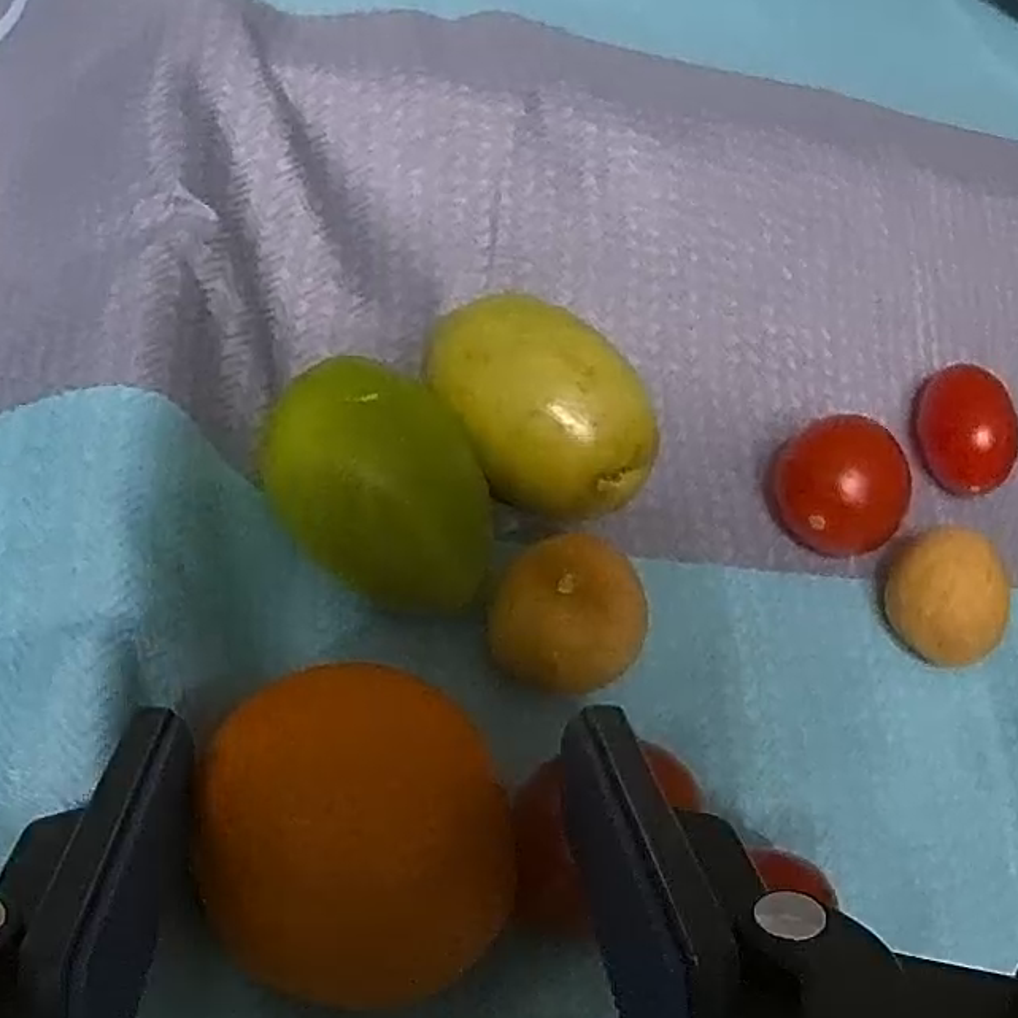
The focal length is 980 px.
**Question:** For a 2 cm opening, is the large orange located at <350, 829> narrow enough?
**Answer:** No.

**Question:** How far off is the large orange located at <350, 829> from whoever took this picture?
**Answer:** Approx. 10.2 cm.

